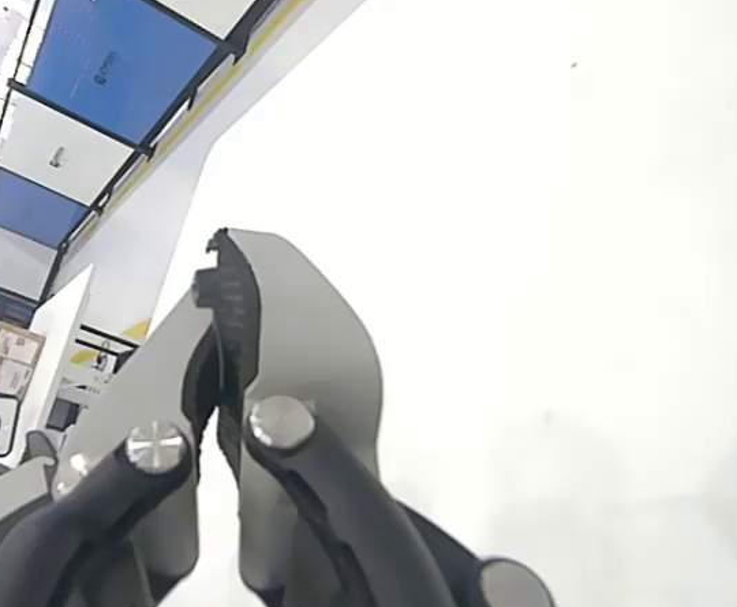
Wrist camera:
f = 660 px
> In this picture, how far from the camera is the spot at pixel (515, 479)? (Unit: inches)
10.5 inches
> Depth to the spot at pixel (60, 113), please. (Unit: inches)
149.1 inches
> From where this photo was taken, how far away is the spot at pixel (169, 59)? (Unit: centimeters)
330.3 centimeters
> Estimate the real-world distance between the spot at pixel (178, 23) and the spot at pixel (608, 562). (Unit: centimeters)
340.4 centimeters
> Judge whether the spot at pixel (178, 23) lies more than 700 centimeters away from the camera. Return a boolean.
False
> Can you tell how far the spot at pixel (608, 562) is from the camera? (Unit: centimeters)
23.0 centimeters
